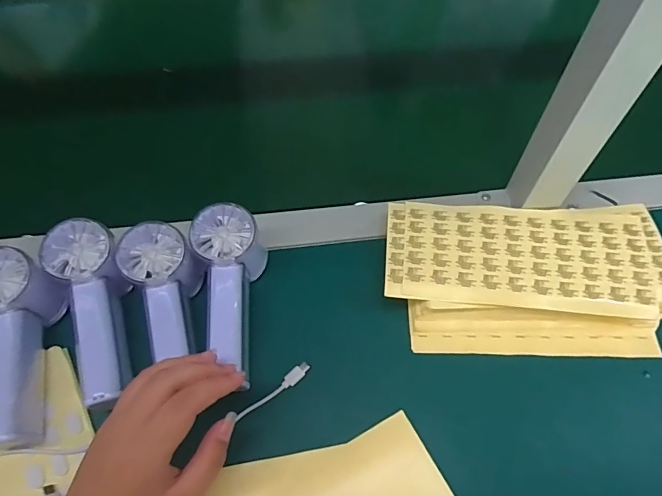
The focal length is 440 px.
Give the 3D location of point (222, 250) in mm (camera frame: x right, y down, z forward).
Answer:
(-89, 4, 372)

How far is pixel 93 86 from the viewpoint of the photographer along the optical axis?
132.0cm

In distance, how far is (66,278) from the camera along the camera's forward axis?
36.1 cm

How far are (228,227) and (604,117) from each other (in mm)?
303

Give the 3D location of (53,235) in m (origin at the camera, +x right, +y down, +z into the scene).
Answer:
(-0.222, -0.007, 0.371)

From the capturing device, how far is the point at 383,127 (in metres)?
0.558

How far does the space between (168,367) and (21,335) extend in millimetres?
156

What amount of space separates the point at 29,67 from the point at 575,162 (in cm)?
124.8

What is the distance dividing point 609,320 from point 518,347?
0.084 meters

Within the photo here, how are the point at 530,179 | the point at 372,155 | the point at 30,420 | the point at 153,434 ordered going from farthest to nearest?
the point at 372,155
the point at 530,179
the point at 30,420
the point at 153,434

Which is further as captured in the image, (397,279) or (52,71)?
(52,71)

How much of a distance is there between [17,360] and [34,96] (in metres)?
1.080

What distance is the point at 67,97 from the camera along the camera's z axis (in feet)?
4.235

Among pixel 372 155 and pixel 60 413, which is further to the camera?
pixel 372 155

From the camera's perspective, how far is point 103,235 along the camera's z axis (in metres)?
0.381

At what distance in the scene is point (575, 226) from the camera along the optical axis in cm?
40.2

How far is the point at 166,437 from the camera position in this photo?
0.840 feet

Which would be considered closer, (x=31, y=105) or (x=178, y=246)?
(x=178, y=246)

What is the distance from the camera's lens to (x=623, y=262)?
0.380 m

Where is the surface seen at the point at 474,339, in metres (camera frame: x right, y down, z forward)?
(0.128, 0.083, 0.382)

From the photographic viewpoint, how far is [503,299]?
37.1 centimetres

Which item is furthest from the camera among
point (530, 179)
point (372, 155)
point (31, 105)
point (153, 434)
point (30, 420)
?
point (31, 105)
